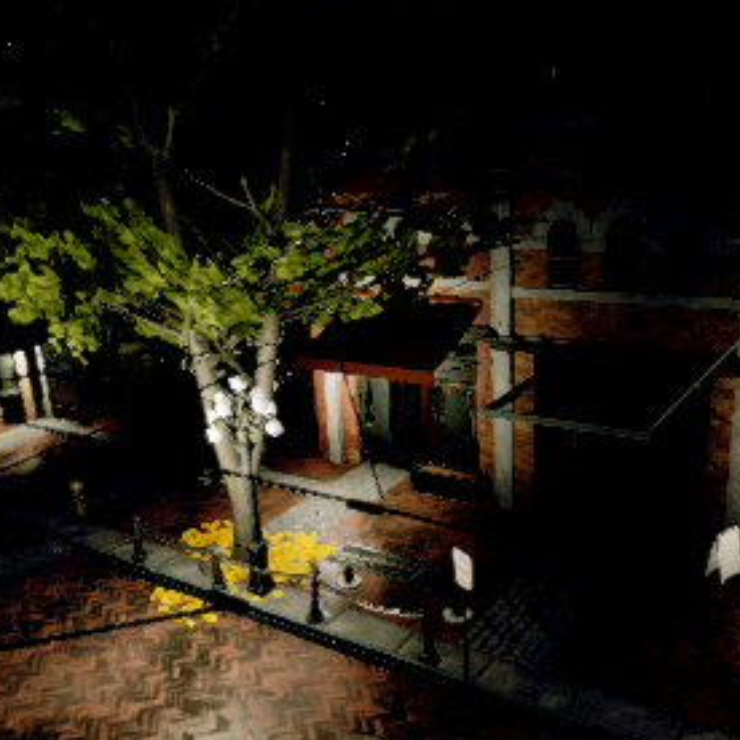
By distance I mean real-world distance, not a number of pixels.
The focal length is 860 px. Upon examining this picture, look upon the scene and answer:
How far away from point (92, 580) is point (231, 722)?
498 cm

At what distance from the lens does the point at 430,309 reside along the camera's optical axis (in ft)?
54.9

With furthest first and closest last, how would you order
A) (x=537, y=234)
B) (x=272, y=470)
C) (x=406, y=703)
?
(x=272, y=470) → (x=537, y=234) → (x=406, y=703)

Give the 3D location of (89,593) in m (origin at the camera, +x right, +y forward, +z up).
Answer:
(-4.90, 14.35, -3.92)

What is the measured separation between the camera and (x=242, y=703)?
11.4 metres

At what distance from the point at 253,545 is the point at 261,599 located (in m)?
0.89

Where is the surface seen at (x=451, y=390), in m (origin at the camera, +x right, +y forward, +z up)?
(1.56, 17.42, -0.47)

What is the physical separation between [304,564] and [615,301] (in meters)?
6.81

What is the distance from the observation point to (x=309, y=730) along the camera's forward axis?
10829 mm

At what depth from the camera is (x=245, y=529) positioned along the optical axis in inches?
575

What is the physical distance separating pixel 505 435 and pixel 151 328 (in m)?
6.73

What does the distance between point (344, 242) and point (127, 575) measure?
704 cm

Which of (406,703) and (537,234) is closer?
(406,703)

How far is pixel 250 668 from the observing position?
1214cm

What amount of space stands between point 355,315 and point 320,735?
6222 mm

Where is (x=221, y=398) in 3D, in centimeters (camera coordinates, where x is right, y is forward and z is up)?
(-236, 1315, -48)

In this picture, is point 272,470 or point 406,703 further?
point 272,470

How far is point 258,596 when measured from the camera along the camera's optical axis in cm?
1375

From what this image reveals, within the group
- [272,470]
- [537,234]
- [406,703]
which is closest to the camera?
[406,703]

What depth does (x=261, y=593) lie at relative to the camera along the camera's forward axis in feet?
45.0

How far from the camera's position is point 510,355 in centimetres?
1563

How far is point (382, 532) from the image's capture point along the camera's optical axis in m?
15.8
